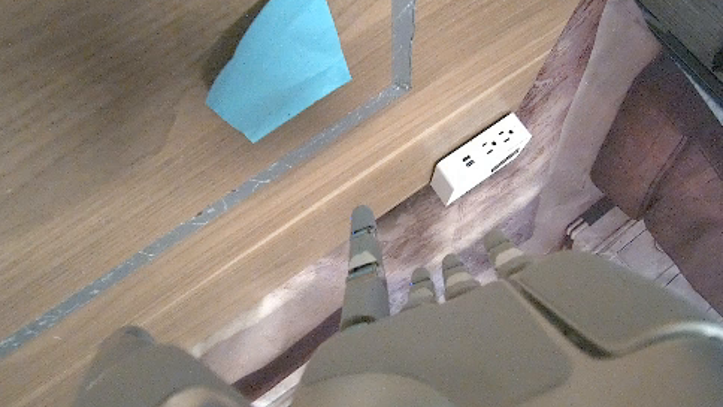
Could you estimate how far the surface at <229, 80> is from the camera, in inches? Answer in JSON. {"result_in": 6.8}
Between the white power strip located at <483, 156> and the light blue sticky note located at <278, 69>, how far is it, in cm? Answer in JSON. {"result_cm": 37.1}
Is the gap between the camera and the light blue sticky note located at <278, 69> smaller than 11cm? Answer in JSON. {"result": false}
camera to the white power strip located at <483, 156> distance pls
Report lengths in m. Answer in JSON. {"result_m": 0.486}
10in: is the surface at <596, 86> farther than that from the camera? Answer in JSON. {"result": true}
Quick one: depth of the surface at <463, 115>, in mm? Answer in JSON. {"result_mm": 416}
